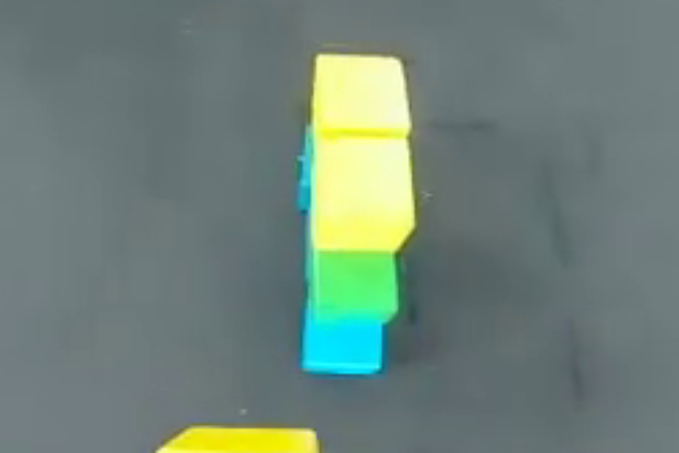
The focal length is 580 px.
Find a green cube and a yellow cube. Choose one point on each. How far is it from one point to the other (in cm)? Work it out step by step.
Green cube: pixel (353, 282), depth ≈ 19.8 cm
Yellow cube: pixel (358, 88), depth ≈ 18.5 cm
Offset across the image ≈ 6.5 cm
Depth offset = 19.8 − 18.5 = 1.3 cm
Straight-line distance = √(offset across the image² + depth offset²) = √(6.5² + 1.3²) = 6.6 cm
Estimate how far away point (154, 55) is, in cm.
29.4
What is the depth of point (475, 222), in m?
0.26
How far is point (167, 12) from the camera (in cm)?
30.1
